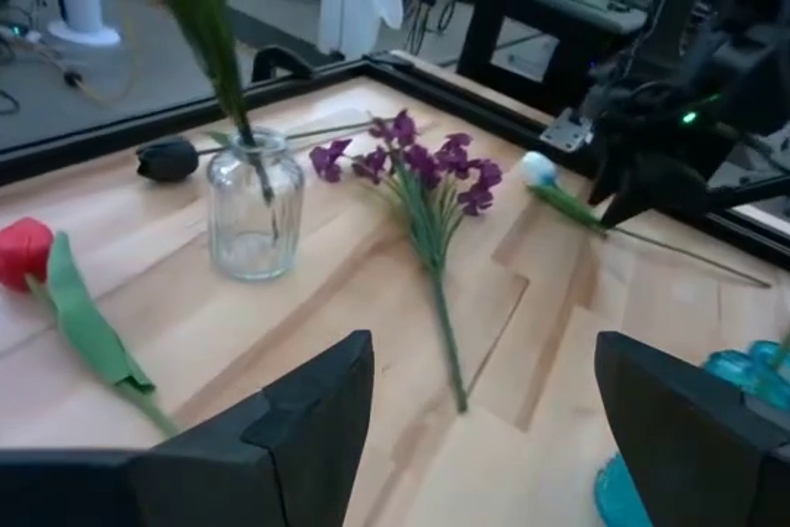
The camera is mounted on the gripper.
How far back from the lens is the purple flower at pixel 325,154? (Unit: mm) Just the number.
466
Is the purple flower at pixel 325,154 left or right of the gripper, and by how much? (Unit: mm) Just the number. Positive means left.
129
